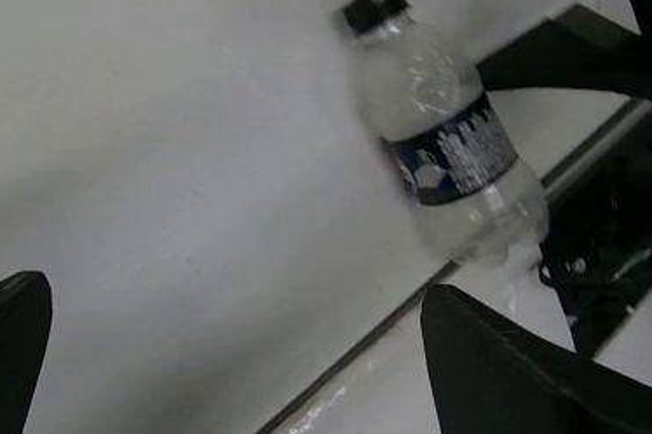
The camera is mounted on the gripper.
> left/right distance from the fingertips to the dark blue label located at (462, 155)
From here, 10.6 cm right.
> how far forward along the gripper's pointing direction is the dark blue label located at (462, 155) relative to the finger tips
Close to 16.0 cm.
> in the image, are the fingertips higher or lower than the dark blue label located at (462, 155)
In the image, the fingertips appear lower than the dark blue label located at (462, 155).
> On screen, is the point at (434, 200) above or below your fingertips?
In the picture, the point at (434, 200) is above the fingertips.
